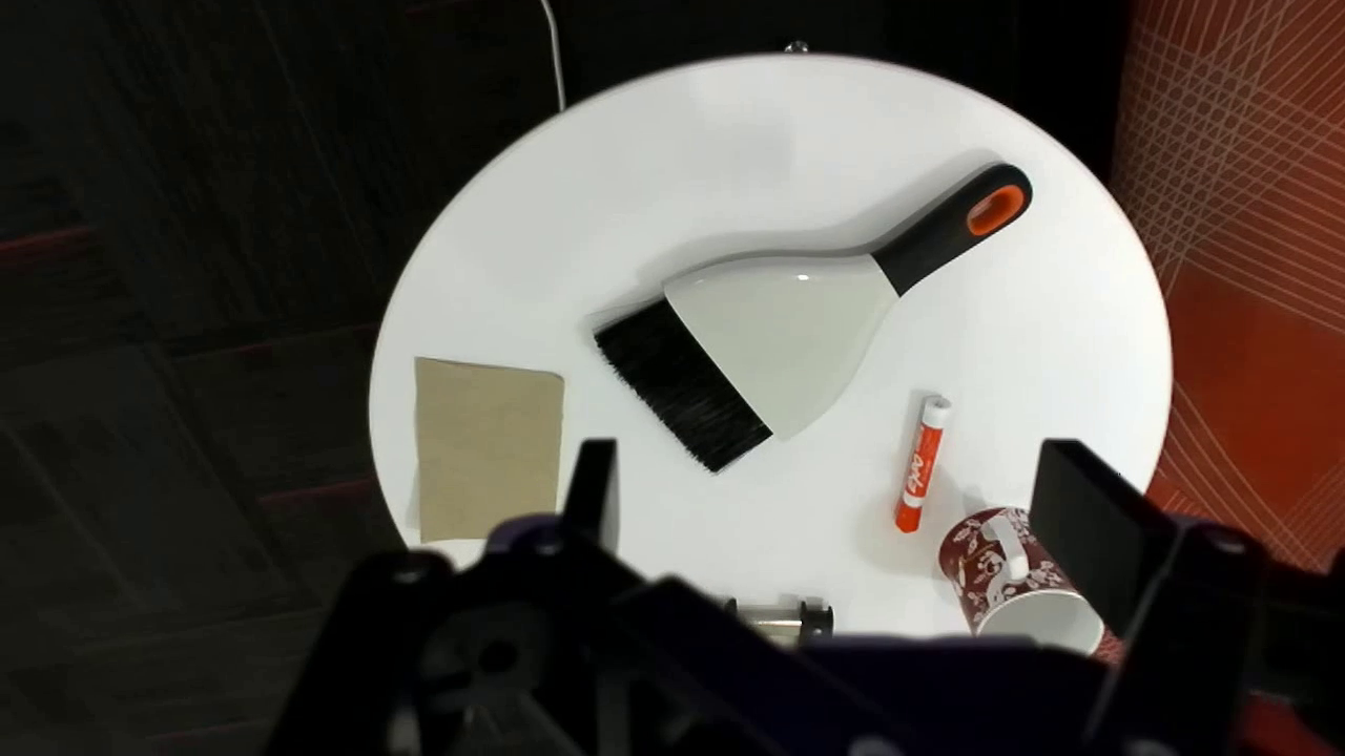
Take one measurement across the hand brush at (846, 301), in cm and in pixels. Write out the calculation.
Physical size ≈ 25.6 cm
Edge pixels: (643, 399), (1004, 227)
Size in pixels = sqrt((1004 - 643)^2 + (399 - 227)^2) = 400 px
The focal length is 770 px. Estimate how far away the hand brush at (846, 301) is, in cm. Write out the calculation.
Depth = focal length * physical size / size in pixels = 770 * 25.6 / 400 = 49.3 cm
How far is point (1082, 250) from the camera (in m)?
0.510
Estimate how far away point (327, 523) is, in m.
1.542
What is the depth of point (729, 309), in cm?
49.9
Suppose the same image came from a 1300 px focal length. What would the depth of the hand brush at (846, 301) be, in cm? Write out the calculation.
Depth = focal length * physical size / size in pixels = 1300 * 25.6 / 400 = 83.2 cm
